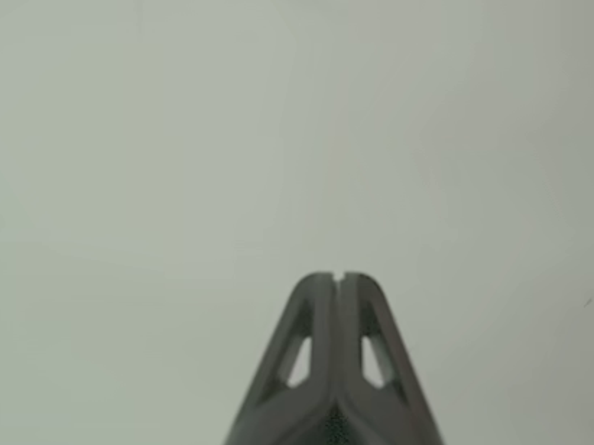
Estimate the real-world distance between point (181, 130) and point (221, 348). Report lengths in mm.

Approx. 219 mm.

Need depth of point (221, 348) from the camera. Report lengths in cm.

Approx. 67.6 cm.

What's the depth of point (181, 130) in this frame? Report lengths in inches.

Approx. 22.7 in.

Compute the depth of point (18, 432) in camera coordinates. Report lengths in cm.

Approx. 72.1 cm.

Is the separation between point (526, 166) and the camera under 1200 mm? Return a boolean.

True

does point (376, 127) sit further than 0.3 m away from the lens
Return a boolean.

True

